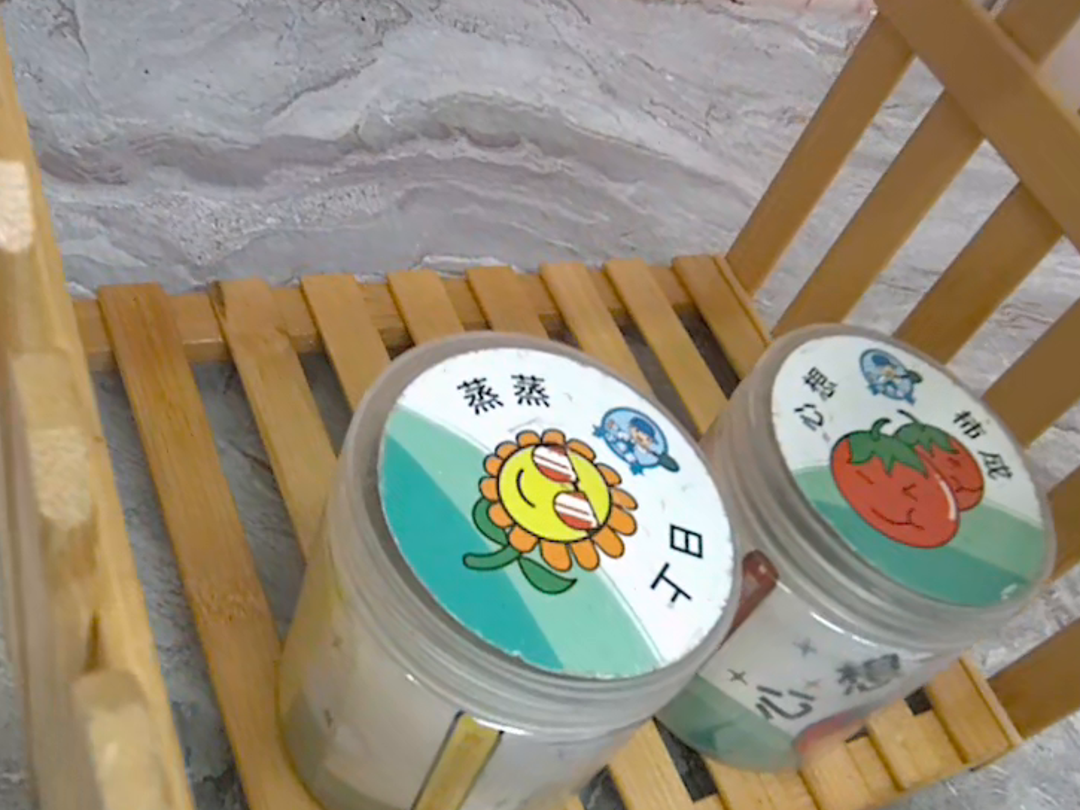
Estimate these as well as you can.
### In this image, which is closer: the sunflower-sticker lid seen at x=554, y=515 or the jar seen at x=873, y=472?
The sunflower-sticker lid

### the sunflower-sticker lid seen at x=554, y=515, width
Approx. 0.073m

